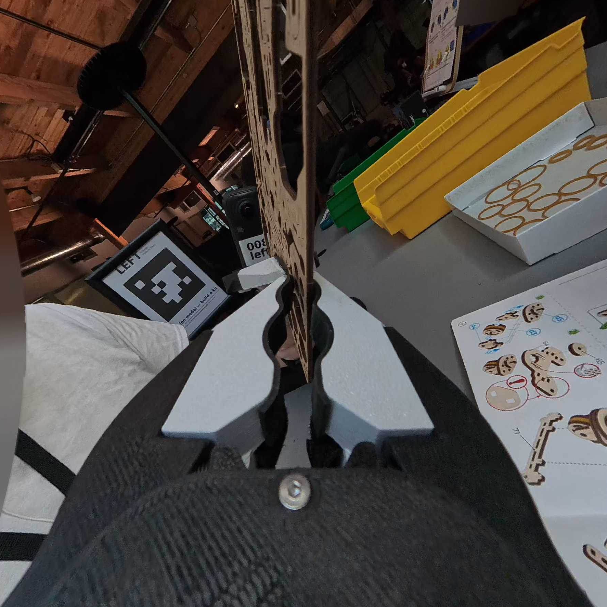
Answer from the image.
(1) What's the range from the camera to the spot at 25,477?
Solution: around 9.7 in
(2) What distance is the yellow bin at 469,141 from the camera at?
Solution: around 14.4 in
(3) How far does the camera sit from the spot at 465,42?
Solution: around 118.1 in
